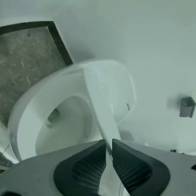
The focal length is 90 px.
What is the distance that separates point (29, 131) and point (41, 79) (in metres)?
0.558

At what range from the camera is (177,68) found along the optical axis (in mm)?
520

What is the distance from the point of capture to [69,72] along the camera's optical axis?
347 millimetres

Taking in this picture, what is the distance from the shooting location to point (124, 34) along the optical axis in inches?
21.15

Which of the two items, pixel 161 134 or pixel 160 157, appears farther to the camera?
pixel 161 134

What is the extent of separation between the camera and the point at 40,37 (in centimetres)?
63.0

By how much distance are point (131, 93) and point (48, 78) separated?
1.362 ft

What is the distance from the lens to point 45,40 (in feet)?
2.191

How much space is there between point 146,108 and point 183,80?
434mm

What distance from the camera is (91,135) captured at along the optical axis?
0.417m

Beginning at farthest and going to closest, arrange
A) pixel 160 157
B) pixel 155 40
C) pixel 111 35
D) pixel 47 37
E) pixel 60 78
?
pixel 47 37 → pixel 111 35 → pixel 155 40 → pixel 60 78 → pixel 160 157

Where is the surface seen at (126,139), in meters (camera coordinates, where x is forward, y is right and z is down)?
(1.287, 0.433, 0.642)

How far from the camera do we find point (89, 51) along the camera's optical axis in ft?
2.331

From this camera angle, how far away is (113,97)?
1.713 feet

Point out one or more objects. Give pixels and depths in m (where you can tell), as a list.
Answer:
- glossy white oval toilet lid [98, 99]
- white ceramic bowl [26, 118]: 0.200 m

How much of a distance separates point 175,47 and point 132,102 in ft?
1.644

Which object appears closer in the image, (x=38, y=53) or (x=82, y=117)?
(x=82, y=117)

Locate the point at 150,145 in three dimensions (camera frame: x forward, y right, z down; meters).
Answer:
(1.196, 0.812, 0.755)
